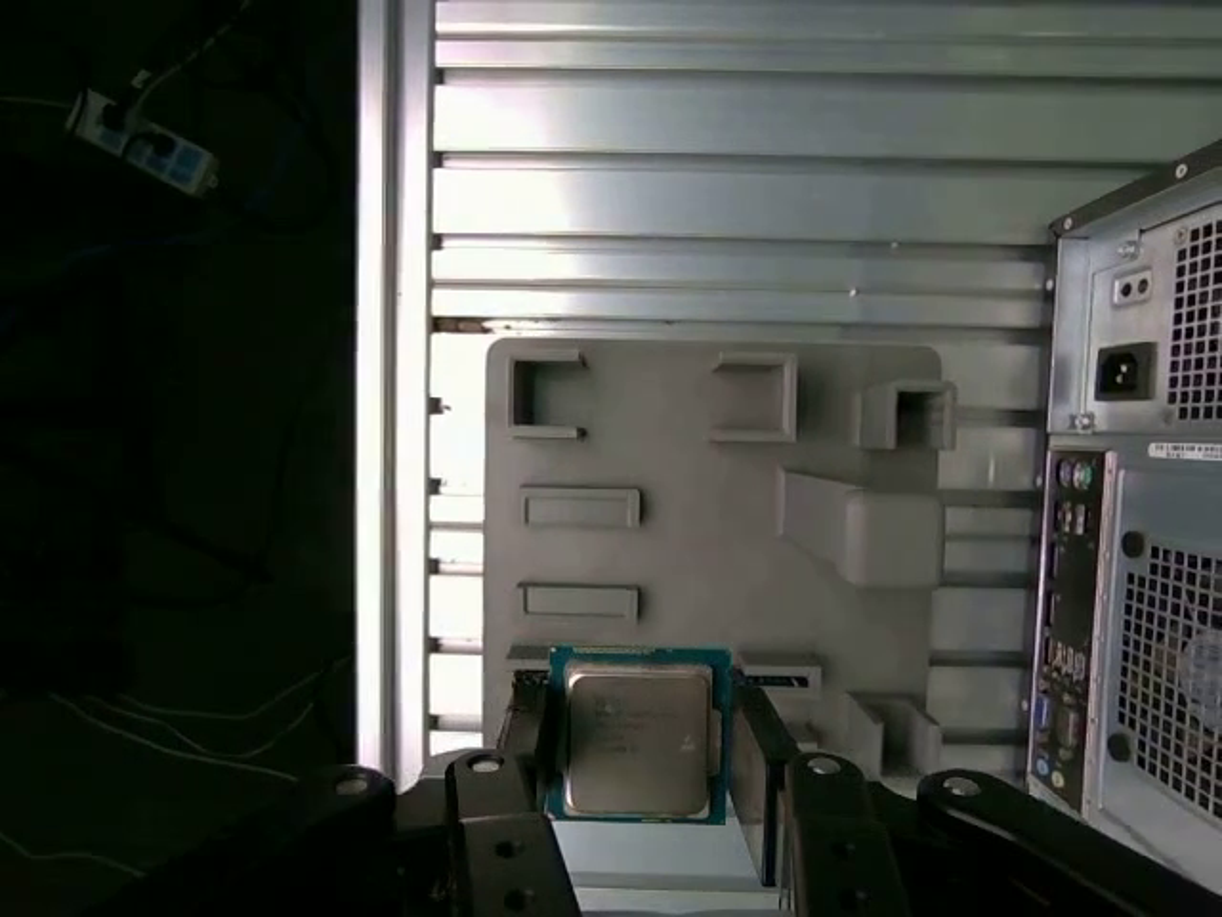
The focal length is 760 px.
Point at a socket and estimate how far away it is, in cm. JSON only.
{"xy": [180, 163], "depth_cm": 119.1}
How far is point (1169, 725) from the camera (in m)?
0.276
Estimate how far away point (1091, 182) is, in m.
0.357
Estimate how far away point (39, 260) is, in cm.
120.1
